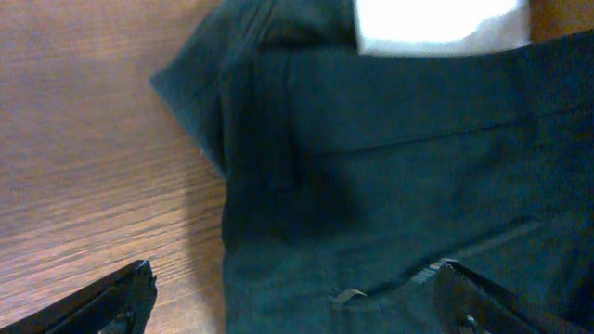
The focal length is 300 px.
* **pre-approach TCP alignment for the black garment located at (406, 161):** 6.4 cm right, then 0.1 cm up
* **the black garment located at (406, 161) z distance from camera:** 17.3 cm
